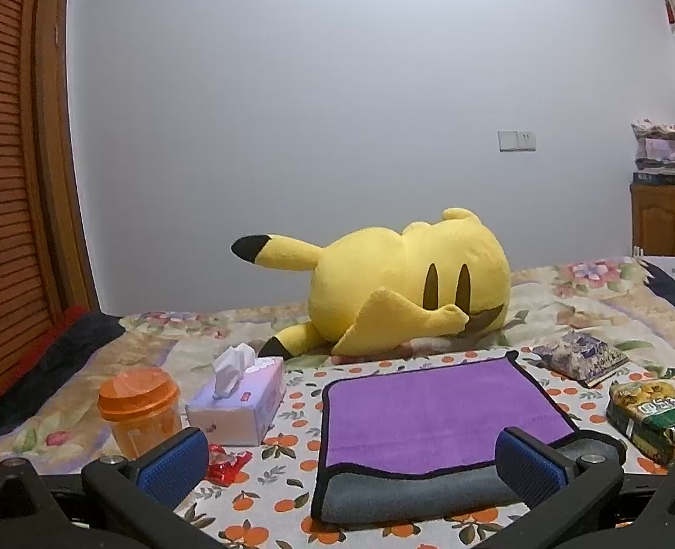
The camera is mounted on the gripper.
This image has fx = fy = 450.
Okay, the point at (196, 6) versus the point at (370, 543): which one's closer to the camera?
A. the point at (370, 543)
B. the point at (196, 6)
A

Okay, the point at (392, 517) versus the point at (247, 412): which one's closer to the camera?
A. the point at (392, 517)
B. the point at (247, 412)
A

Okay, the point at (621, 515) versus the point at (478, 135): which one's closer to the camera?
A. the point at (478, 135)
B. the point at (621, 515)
B

